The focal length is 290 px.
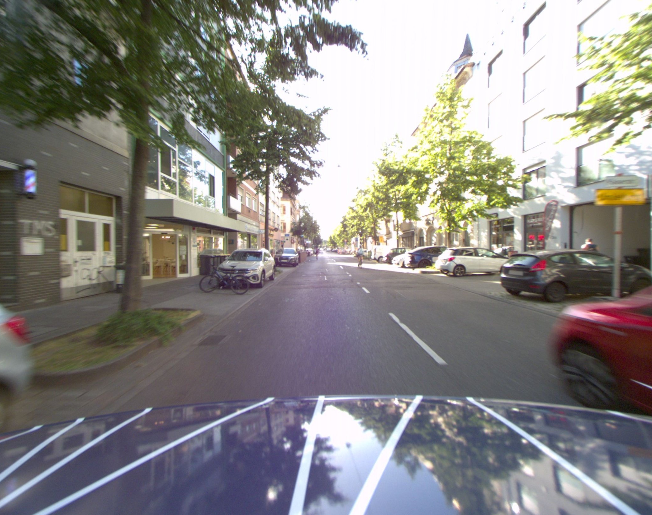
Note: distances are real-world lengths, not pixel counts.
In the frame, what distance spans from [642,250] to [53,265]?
974 inches

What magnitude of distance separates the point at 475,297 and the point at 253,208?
872 inches

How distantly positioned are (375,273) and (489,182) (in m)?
8.26

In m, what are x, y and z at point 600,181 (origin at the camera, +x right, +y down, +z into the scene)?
(12.56, -3.46, 13.36)

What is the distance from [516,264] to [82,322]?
37.4ft

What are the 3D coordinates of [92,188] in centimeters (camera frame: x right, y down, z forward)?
(-669, -197, 812)

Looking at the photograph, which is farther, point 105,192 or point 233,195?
point 233,195

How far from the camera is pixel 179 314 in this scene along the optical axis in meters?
7.18

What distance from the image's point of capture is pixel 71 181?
7429 millimetres

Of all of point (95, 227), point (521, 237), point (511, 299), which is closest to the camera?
point (95, 227)

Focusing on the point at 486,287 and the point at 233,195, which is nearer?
the point at 486,287

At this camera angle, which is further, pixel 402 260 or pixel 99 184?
pixel 402 260

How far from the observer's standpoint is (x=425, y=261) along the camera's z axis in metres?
19.2

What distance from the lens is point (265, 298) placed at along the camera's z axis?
32.6ft

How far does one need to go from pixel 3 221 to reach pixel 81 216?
207 cm

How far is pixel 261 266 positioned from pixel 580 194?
15.5 m

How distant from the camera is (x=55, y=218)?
7.07m

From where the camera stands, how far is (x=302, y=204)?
6753 centimetres

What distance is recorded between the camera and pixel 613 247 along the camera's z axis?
50.3 ft

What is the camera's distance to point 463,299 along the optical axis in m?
9.44

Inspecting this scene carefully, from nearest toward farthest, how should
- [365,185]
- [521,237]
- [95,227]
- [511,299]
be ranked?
[95,227] → [511,299] → [521,237] → [365,185]

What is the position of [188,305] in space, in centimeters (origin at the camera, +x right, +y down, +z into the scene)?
(-399, 138, 833)

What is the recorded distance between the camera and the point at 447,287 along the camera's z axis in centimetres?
1210
